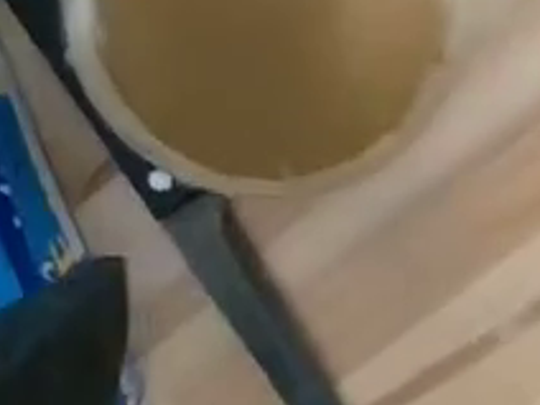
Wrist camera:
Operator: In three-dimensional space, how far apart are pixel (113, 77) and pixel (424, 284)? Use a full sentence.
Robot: The 3D distance between pixel (113, 77) and pixel (424, 284) comes to 0.15 m.
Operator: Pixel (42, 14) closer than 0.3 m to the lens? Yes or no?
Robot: yes
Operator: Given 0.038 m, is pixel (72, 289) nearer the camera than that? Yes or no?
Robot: no
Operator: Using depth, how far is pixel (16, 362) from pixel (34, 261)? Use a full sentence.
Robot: Measured point to point, pixel (16, 362) and pixel (34, 261) are 0.12 m apart.
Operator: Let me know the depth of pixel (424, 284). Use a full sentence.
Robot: Pixel (424, 284) appears at a camera distance of 0.25 m.
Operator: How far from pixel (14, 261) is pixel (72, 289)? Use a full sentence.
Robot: As the crow flies, pixel (72, 289) to pixel (14, 261) is 0.09 m.
